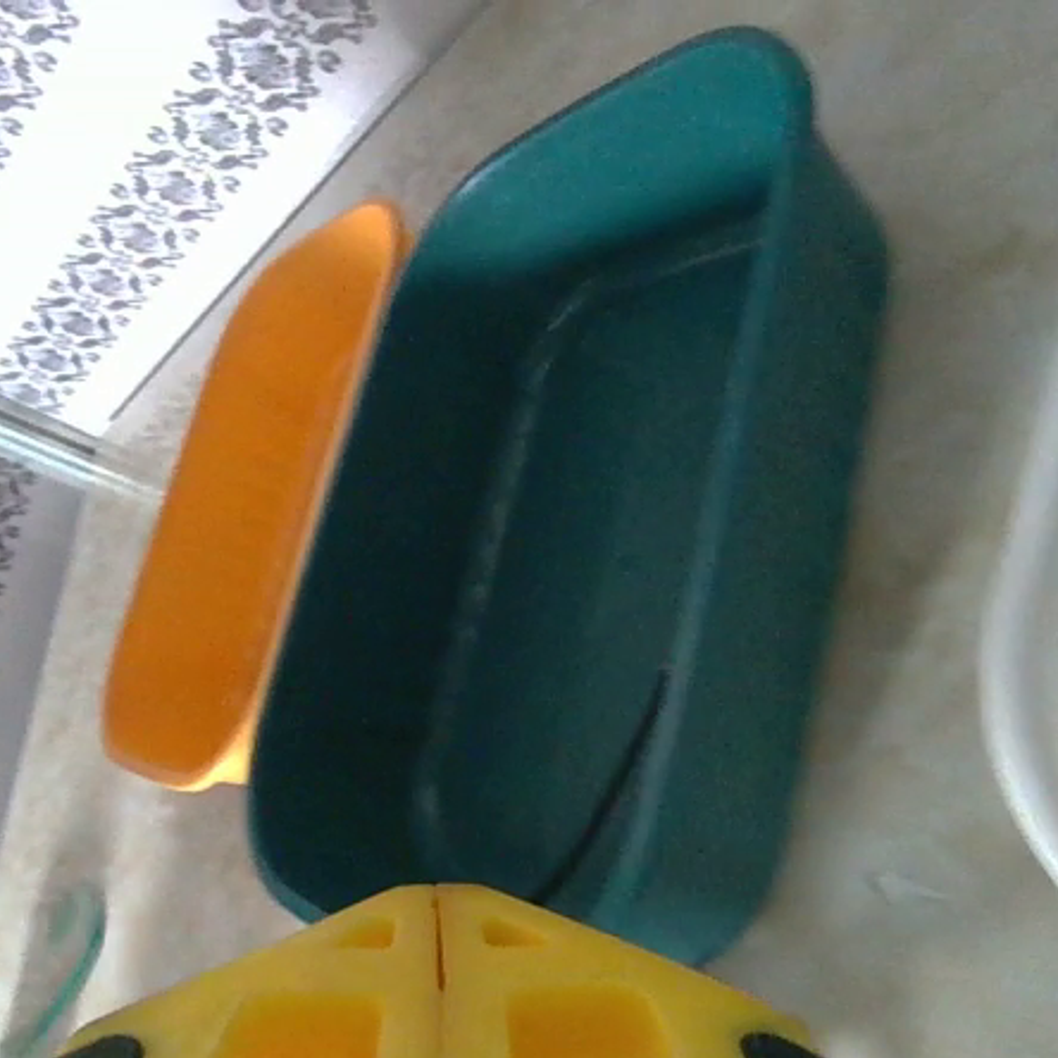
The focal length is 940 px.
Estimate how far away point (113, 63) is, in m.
0.575
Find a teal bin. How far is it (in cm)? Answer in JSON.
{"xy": [542, 689], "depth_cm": 29.6}
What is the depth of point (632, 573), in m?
0.283
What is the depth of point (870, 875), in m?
0.202
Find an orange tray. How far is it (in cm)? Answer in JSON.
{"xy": [203, 625], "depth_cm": 46.1}
